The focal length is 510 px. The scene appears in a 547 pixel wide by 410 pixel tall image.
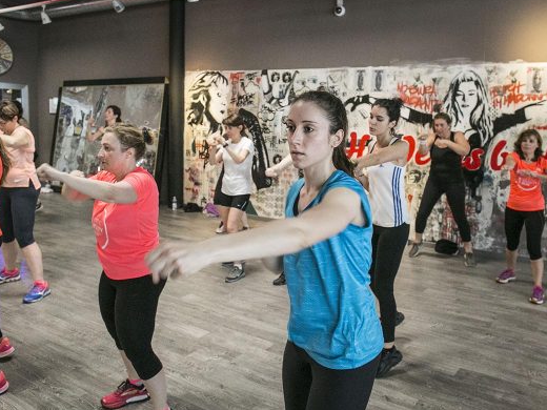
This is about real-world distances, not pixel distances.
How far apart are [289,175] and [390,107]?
437 centimetres

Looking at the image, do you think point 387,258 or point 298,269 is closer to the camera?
point 298,269

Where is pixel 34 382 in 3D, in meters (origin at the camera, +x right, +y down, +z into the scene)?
(-1.31, 0.97, 2.72)

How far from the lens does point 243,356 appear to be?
3.11m

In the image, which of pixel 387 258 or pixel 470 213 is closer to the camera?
pixel 387 258

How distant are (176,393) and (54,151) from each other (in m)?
8.47

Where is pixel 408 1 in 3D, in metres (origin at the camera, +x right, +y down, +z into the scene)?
(1.63, -2.45, 6.14)

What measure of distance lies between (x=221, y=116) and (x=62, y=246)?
3146mm

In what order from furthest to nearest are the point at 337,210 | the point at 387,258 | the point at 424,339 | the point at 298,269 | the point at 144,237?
the point at 424,339
the point at 387,258
the point at 144,237
the point at 298,269
the point at 337,210

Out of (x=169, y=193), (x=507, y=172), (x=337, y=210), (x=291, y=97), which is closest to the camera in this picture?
(x=337, y=210)

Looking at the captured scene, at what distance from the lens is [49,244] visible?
18.7ft

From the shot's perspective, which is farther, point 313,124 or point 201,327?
point 201,327

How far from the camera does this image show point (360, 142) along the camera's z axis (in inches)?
258

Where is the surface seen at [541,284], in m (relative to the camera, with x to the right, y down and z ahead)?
(2.30, 0.68, 4.43)

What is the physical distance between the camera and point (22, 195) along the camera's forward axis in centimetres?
392

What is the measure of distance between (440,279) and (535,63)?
8.57 feet

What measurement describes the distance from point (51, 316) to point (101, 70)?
6.81 metres

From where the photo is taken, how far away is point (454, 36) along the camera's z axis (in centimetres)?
588

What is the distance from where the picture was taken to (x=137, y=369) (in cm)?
219

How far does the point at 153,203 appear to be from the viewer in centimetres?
218

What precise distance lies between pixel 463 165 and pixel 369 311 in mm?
4963

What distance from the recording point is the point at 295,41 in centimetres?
702

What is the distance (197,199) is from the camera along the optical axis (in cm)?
807
